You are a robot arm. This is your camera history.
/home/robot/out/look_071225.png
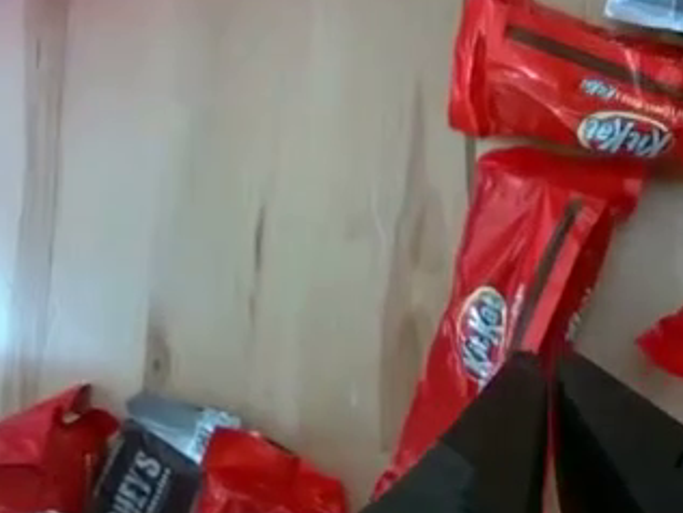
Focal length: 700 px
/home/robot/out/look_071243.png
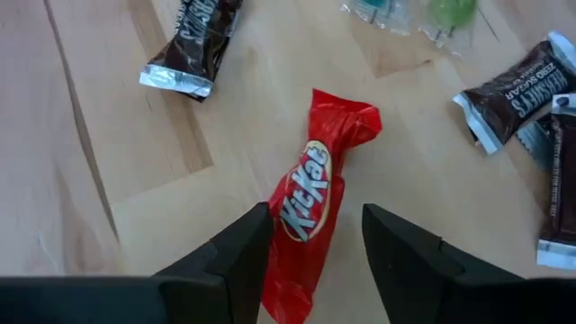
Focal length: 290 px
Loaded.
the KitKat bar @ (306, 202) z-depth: 4 in
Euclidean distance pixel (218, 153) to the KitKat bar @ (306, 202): 2 in
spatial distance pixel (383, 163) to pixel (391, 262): 2 in
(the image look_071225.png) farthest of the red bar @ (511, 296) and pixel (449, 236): pixel (449, 236)
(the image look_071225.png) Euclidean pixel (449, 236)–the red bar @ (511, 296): 1 in
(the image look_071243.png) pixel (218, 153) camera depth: 5 in
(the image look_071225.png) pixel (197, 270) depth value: 7 in
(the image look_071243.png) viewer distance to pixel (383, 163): 5 in
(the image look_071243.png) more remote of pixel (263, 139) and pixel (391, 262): pixel (263, 139)
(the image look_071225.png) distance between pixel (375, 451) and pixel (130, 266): 3 in
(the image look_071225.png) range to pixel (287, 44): 7 in
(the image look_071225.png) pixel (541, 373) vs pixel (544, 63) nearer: pixel (541, 373)
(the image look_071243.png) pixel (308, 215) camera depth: 4 in
